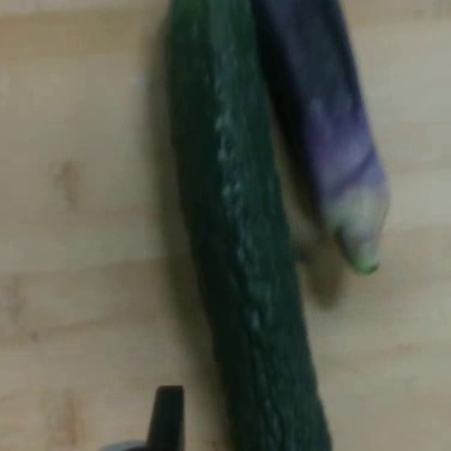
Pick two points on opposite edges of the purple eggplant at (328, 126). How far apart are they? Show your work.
Physical span ≈ 3.2 cm
Edges: (285, 138), (367, 117)
Apparent span = √((367 − 285)² + (138 − 117)²) = 85 px
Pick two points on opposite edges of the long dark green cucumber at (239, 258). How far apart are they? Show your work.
Physical span ≈ 3.8 cm
Edges: (196, 267), (293, 247)
Apparent span = √((293 − 196)² + (267 − 247)²) = 99 px
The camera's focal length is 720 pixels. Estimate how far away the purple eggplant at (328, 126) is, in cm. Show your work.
Distance = focal length × physical span / apparent span = 720 × 3.2 / 85 = 27.1 cm
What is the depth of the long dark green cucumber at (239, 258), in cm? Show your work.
Distance = focal length × physical span / apparent span = 720 × 3.8 / 99 = 27.6 cm
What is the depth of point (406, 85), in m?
0.317
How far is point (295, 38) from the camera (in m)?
0.284
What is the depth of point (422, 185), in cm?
30.7
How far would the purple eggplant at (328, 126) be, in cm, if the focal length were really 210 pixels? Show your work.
Distance = focal length × physical span / apparent span = 210 × 3.2 / 85 = 7.9 cm
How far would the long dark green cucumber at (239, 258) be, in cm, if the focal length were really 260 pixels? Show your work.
Distance = focal length × physical span / apparent span = 260 × 3.8 / 99 = 10.0 cm
